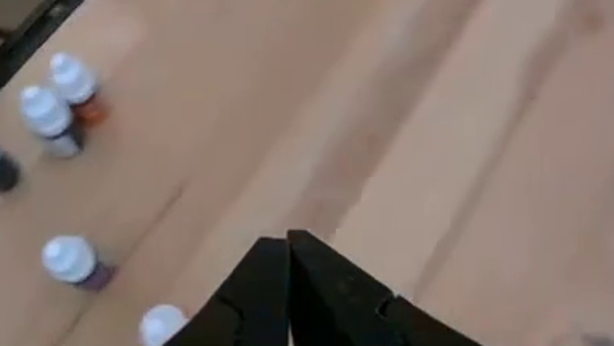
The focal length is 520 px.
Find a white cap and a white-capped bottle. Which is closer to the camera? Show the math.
White cap: at (163, 321), depth ≈ 18.8 cm
White-capped bottle: at (49, 118), depth ≈ 22.5 cm
Compare the depths: 18.8 < 22.5
Answer: white cap
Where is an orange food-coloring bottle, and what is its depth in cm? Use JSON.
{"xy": [74, 79], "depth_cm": 22.8}
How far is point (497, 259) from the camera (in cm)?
23.2
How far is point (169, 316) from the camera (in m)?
0.190
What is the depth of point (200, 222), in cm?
24.4
